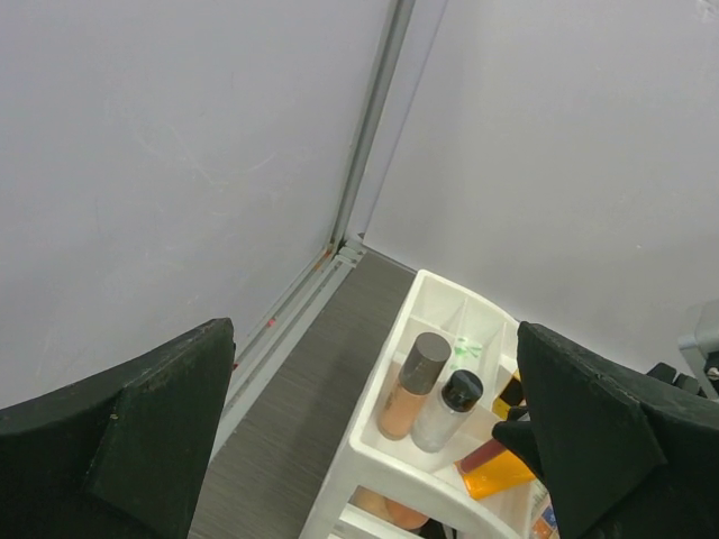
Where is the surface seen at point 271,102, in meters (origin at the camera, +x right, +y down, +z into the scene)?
(-0.090, -0.172, 0.507)

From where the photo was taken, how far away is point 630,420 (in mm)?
80

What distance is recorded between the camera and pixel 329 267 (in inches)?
36.33

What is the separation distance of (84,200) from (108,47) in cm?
10.1

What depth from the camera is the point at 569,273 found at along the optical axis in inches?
33.06

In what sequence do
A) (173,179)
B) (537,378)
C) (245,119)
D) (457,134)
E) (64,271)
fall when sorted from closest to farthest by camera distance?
(537,378) → (64,271) → (173,179) → (245,119) → (457,134)

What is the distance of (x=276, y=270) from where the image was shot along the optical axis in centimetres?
77.0

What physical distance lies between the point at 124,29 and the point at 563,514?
338 mm

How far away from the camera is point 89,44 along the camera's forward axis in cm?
28.4

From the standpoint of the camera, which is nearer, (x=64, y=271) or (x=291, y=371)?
(x=64, y=271)

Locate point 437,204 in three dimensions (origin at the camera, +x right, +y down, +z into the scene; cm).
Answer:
(14.2, -11.6, 87.1)

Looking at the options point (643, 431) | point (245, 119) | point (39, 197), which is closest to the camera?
point (643, 431)

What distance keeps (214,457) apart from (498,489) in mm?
355

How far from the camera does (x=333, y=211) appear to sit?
0.92 metres

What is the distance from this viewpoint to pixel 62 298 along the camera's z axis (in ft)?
1.17

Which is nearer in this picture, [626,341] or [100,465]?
[100,465]

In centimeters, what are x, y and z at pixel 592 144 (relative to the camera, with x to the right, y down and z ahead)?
(35.1, -18.8, 71.1)

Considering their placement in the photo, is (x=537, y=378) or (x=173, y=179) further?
(x=173, y=179)

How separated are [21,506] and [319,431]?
0.62 metres

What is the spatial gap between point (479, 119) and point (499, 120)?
31 millimetres

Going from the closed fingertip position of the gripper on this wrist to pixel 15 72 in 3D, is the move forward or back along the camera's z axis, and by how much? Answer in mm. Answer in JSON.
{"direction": "forward", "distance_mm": 105}

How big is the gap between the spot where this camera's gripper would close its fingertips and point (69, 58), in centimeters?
25.1

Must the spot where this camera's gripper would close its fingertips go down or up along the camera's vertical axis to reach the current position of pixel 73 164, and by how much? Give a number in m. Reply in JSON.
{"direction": "up", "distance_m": 0.085}

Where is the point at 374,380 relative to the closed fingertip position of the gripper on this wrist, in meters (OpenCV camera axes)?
(0.008, 0.075, 0.263)

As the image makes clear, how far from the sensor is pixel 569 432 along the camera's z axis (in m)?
0.11

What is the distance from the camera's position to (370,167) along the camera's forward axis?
88.3 cm

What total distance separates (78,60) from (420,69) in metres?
0.57
